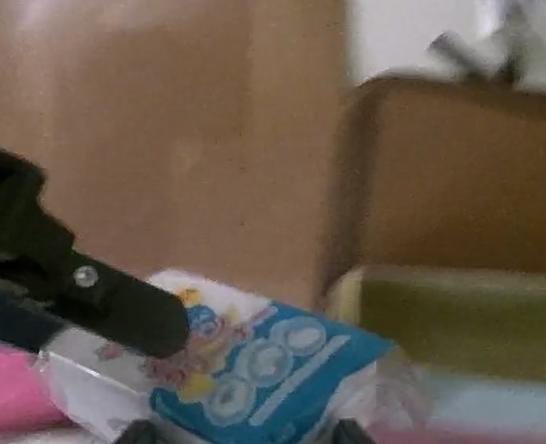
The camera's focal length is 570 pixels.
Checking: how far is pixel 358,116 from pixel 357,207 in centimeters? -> Roughly 8.3 centimeters.
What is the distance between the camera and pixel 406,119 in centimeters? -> Roughly 50.0 centimeters.
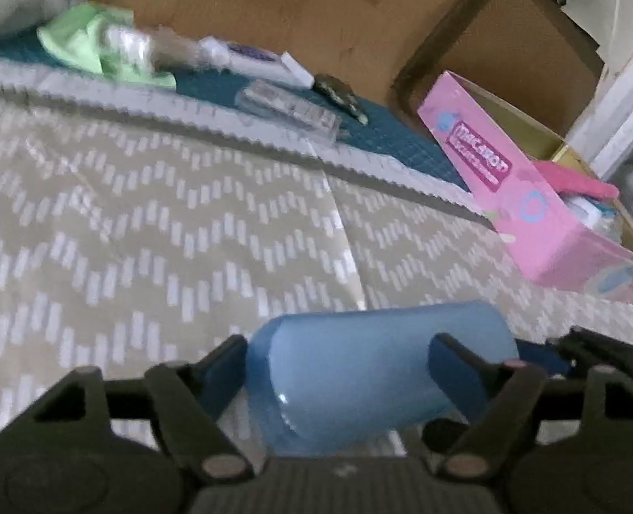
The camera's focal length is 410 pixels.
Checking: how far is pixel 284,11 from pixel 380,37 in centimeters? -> Roughly 12.7 centimeters.
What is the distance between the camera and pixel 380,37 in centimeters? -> Roughly 46.2 centimeters.
